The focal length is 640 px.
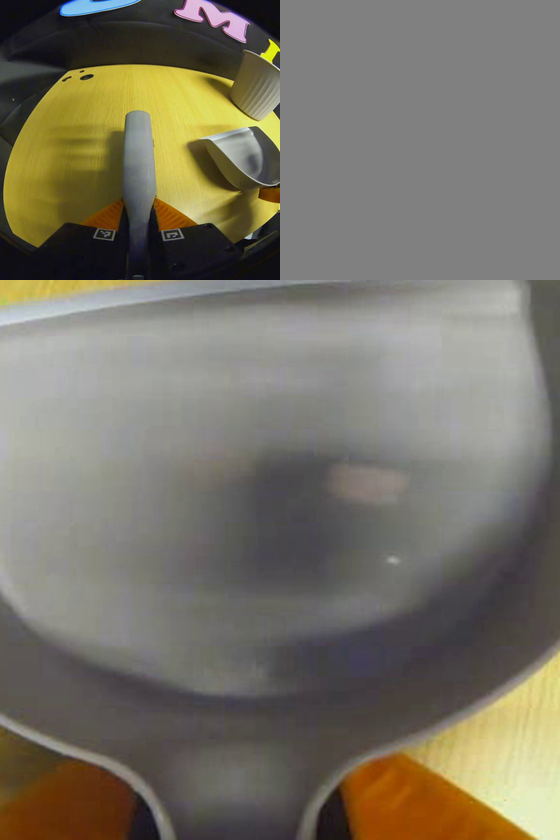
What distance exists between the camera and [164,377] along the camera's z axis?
168 millimetres

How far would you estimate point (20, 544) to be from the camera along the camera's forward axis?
6.38 inches

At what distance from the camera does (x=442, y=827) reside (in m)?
0.093

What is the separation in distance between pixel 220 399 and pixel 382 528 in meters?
0.061

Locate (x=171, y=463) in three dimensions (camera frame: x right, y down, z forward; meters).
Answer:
(-0.030, -0.030, 0.166)

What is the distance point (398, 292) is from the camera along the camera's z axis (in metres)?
0.163

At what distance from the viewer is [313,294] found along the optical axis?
166 mm

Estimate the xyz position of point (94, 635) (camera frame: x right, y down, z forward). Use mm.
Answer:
(-48, 24, 157)

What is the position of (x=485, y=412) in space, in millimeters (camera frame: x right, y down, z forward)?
(56, -43, 157)

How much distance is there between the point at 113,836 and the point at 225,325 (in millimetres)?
152

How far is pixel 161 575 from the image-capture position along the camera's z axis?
16.0cm

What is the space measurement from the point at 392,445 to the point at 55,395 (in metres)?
0.100

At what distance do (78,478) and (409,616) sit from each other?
0.099 meters

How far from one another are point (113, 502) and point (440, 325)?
0.109 meters

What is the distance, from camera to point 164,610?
0.519 ft

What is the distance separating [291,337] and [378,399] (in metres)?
0.033

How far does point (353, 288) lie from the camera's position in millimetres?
165

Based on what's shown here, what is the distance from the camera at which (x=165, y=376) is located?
0.168 metres
